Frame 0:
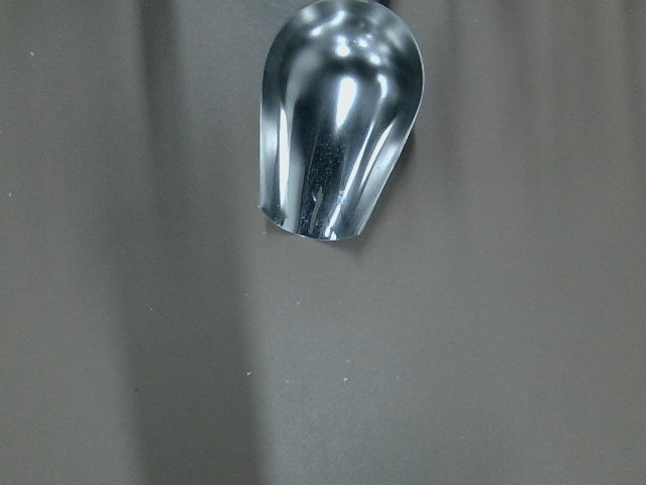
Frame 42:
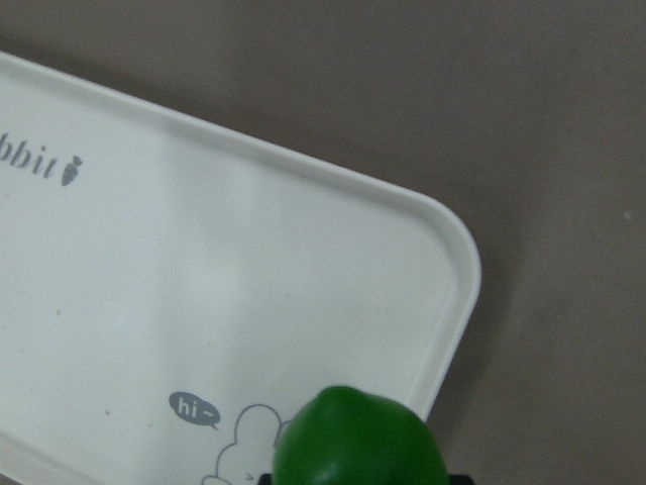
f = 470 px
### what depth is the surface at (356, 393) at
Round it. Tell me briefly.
15cm or so.

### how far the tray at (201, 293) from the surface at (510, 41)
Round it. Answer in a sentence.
They're about 17cm apart.

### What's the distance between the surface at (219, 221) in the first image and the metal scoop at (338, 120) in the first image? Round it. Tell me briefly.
roughly 11cm

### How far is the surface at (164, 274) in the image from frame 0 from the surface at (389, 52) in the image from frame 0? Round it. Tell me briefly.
Just about 21cm.

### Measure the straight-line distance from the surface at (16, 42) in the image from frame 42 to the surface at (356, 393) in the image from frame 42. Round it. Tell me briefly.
Estimated: 22cm.

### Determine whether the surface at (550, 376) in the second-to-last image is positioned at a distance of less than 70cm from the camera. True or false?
True

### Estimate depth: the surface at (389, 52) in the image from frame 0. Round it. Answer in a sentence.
I'd say 28cm.

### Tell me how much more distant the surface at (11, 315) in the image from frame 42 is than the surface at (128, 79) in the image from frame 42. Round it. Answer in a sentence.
That's about 4cm.

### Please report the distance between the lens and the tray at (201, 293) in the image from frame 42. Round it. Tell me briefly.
Around 22cm.

